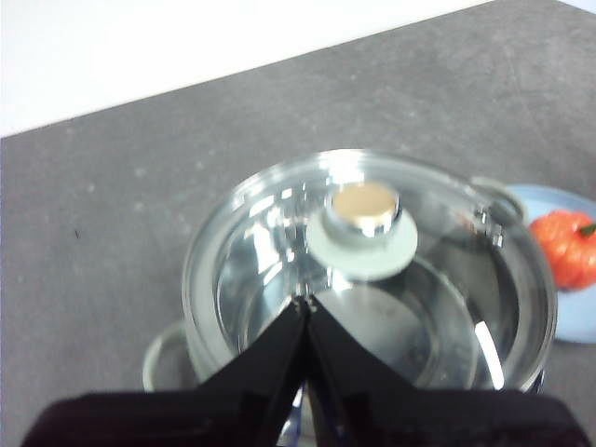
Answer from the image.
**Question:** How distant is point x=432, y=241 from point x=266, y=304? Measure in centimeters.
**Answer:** 15.0

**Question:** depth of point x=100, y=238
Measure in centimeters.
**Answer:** 50.7

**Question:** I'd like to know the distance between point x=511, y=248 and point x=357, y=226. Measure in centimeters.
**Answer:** 13.7

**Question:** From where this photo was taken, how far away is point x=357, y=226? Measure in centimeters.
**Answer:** 23.8

